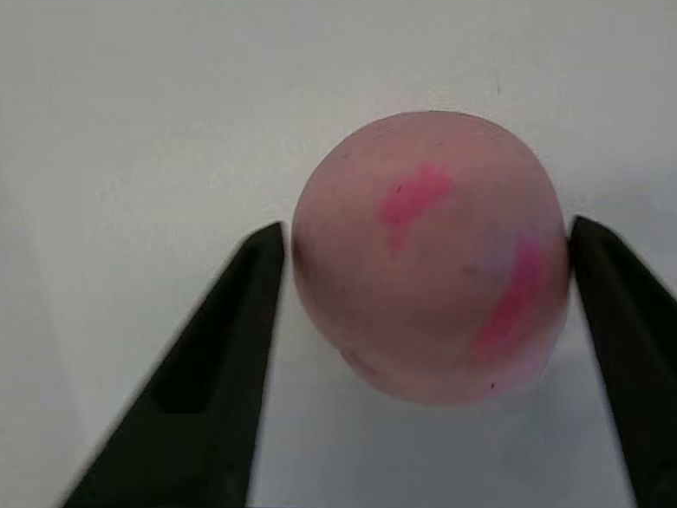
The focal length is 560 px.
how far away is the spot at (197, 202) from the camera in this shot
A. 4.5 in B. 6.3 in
B
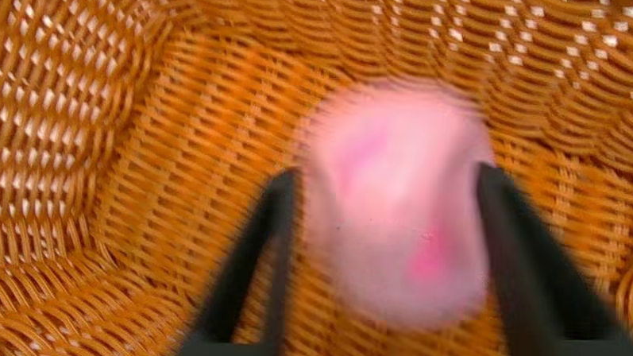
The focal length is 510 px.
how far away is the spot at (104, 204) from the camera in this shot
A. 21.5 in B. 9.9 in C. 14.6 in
B
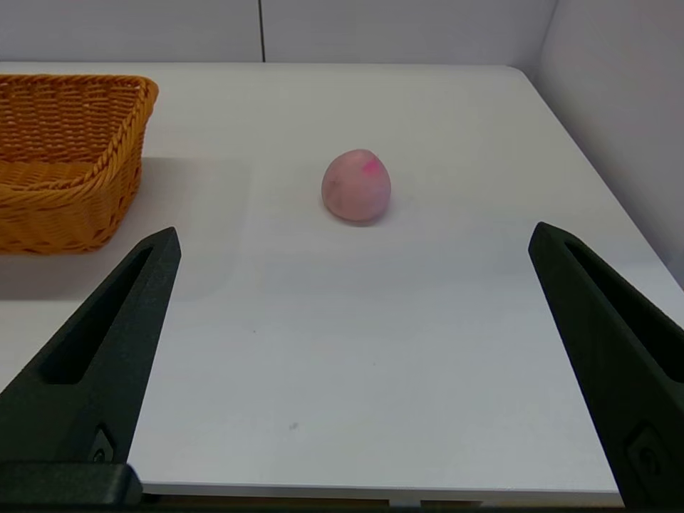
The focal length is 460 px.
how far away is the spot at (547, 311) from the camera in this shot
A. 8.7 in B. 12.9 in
B
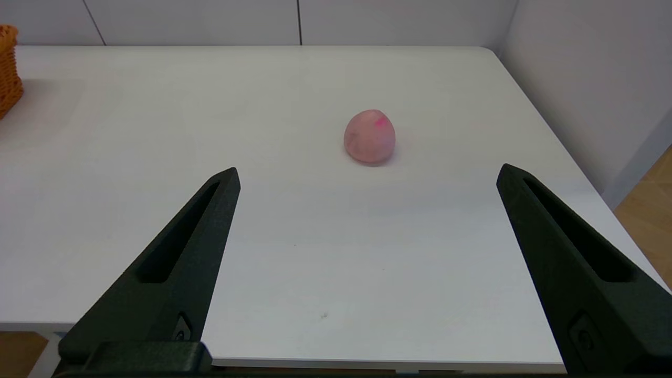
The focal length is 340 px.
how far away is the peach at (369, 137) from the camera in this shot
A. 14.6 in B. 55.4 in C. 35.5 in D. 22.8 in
A
